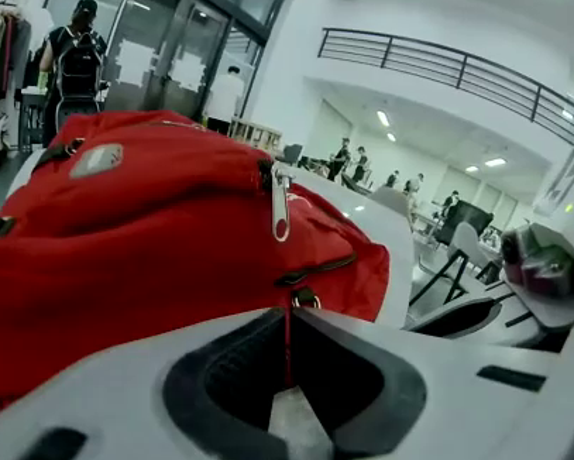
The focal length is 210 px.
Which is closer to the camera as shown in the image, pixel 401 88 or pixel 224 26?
pixel 224 26

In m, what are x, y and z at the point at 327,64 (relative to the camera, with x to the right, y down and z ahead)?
(0.893, -3.516, 3.705)

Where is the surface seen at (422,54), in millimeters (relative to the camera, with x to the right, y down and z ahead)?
(2585, -3224, 2801)

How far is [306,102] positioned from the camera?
4.540 metres

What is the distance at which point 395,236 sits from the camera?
1.892 feet

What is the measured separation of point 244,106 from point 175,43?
1.713m

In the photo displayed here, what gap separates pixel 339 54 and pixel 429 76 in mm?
1952

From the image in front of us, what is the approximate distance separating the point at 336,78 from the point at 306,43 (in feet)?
3.292

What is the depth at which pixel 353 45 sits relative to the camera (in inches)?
134.37

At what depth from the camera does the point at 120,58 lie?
1697 mm

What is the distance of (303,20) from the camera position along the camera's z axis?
3.028 meters

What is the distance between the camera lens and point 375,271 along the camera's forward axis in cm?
27.3

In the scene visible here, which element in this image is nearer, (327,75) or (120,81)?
(120,81)

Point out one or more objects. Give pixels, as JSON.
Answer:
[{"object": "bag", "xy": [143, 225]}]

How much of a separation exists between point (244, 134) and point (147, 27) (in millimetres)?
1982

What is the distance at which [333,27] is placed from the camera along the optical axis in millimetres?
3467

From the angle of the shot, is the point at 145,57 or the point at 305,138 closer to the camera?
the point at 145,57

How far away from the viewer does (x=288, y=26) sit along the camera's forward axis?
9.482ft
